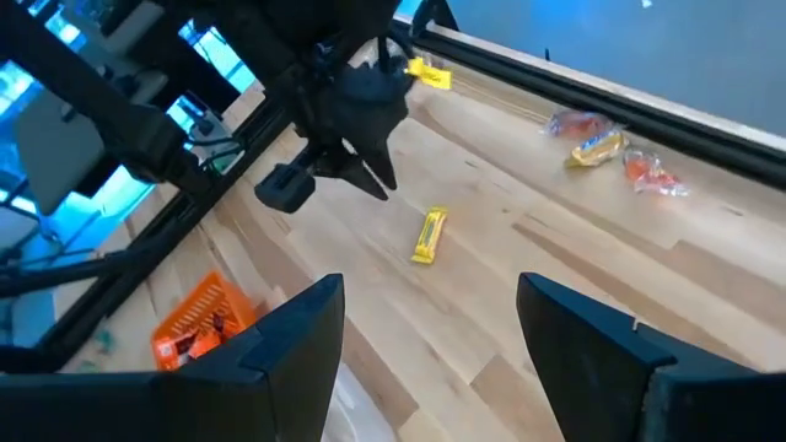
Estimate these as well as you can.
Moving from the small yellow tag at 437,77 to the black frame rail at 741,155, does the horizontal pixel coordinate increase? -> yes
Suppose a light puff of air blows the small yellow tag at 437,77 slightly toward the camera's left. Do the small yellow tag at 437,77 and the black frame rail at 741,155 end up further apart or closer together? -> further apart
